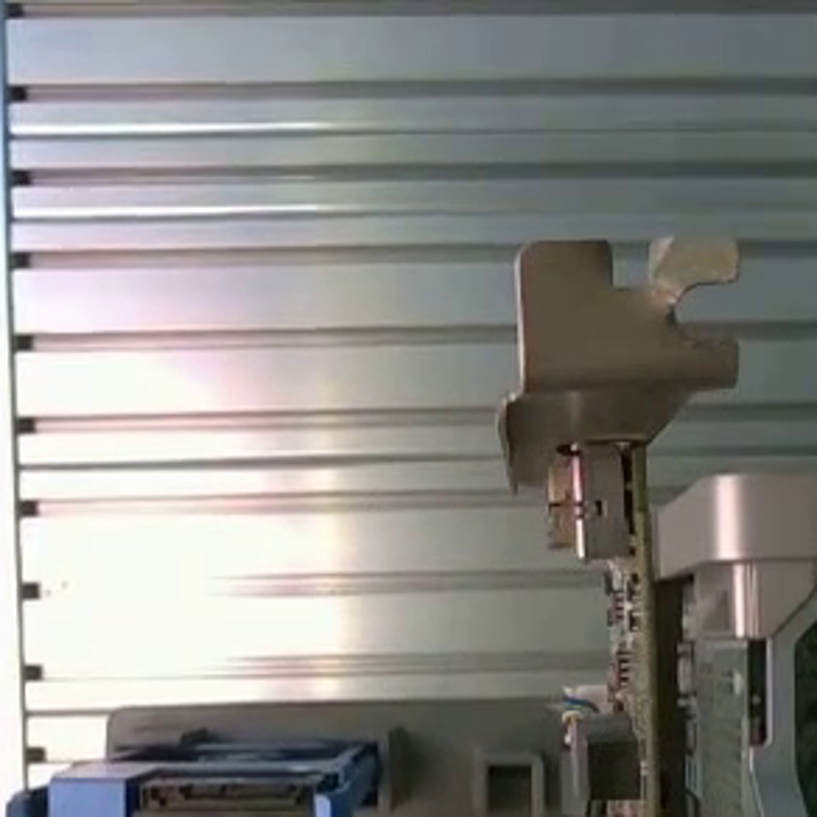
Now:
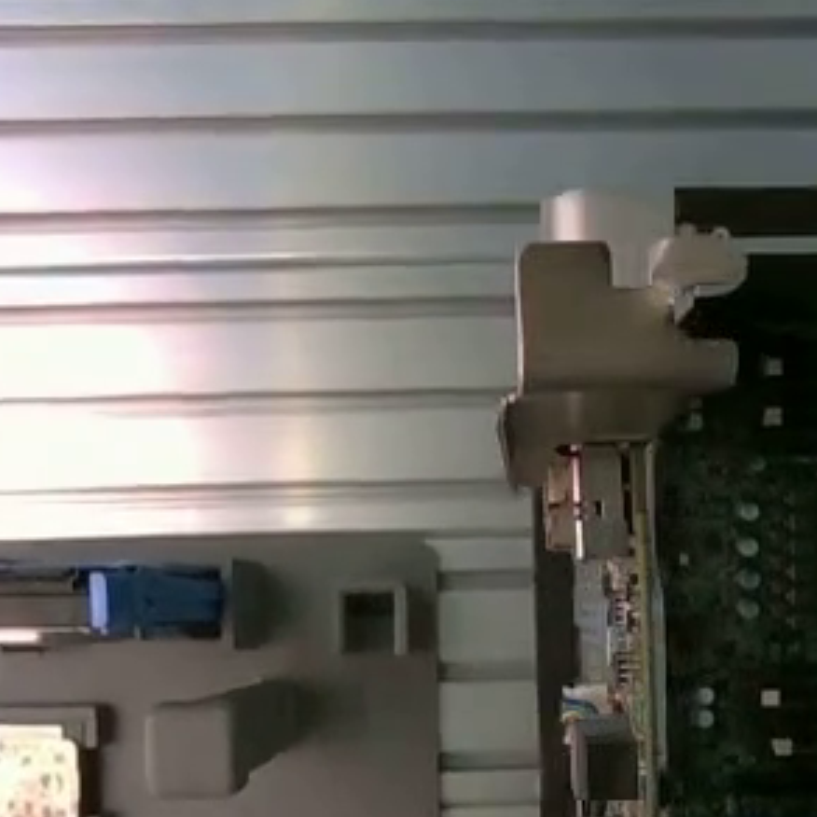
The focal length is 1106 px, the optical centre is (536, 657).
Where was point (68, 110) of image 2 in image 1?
[233, 322]
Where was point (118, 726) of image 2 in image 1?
out of view
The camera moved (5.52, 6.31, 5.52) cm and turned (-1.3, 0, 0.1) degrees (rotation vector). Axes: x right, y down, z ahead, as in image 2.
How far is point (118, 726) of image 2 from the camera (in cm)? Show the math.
In image 1: out of view, so can't triangulate
Estimated depth ≈ 47.8 cm
